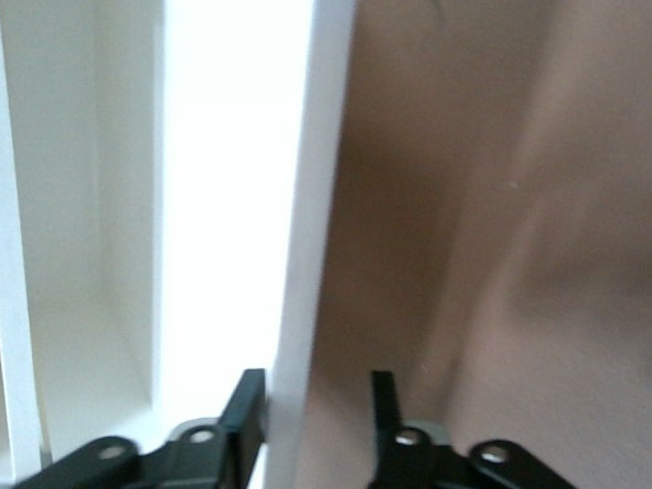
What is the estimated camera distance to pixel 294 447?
161 millimetres

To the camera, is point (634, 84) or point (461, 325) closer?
point (634, 84)

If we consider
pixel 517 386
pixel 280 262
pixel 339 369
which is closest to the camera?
pixel 280 262

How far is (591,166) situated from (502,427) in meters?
0.104

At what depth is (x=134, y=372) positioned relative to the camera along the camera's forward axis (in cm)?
33.7

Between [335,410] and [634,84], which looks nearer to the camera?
[634,84]

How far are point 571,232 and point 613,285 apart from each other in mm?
21

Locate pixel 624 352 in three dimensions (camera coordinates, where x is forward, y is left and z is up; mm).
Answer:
(147, -91, -33)

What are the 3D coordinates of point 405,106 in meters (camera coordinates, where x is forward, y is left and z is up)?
(0.220, -0.036, 0.063)

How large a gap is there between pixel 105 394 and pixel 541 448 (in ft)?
0.859

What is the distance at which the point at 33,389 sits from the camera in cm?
25.4

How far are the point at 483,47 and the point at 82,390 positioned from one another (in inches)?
11.88

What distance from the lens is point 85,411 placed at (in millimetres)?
306

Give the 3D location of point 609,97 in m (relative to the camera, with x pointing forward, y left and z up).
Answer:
(0.144, -0.086, 0.045)

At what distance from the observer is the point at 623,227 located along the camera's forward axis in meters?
0.144

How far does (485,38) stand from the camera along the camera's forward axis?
7.10 inches

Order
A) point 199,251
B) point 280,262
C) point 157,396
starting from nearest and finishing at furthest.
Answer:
1. point 280,262
2. point 199,251
3. point 157,396

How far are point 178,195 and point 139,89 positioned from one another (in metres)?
0.068

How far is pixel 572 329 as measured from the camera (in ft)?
0.528

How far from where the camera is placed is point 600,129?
14.7cm

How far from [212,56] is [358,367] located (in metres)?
0.169

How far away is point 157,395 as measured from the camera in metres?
0.310

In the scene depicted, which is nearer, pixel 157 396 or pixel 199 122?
pixel 199 122
